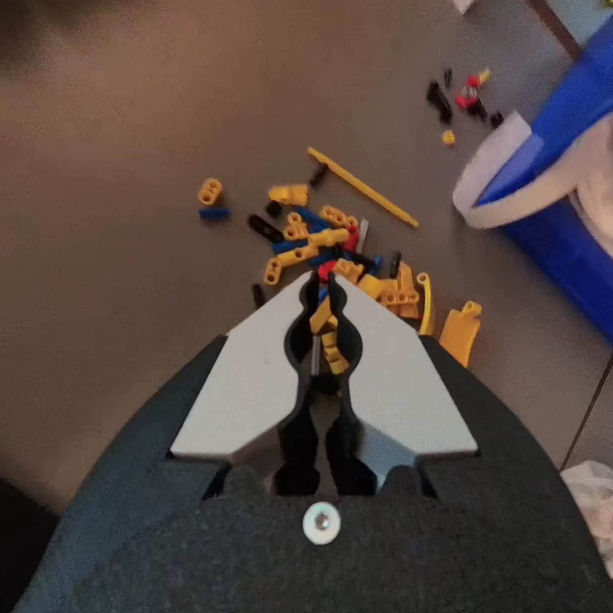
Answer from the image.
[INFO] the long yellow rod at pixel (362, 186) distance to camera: 20.0 cm.
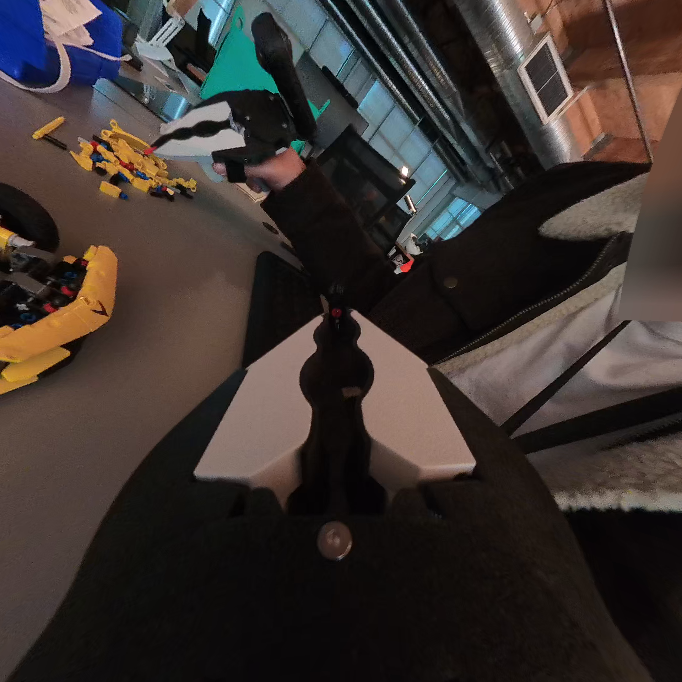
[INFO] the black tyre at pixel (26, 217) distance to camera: 15.5 cm.
